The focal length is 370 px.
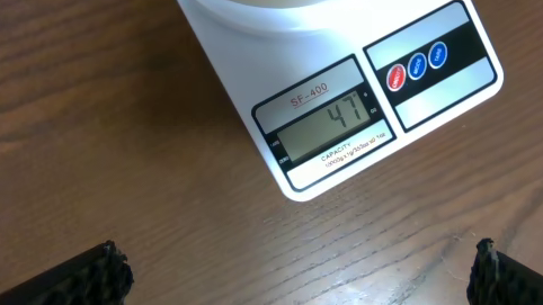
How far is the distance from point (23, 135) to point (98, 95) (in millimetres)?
49

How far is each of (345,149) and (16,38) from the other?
0.660 feet

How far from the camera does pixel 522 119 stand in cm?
21.6

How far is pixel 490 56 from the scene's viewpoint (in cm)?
20.8

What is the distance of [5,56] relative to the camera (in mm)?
221

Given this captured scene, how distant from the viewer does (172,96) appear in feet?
0.72

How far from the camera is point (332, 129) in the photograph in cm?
21.1

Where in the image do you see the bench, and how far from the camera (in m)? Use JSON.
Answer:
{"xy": [53, 107], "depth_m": 0.221}

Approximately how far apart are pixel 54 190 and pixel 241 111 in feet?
0.39

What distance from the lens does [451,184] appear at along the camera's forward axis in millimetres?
217

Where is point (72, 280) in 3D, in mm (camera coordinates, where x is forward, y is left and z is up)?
(82, 42, -27)

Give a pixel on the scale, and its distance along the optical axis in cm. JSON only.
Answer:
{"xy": [222, 28], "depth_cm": 21.2}

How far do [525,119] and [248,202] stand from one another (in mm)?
181

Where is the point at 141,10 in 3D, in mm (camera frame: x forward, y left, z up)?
(219, 76, 83)

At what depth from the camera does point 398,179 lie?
0.22 meters

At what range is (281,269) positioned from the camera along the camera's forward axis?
220 millimetres
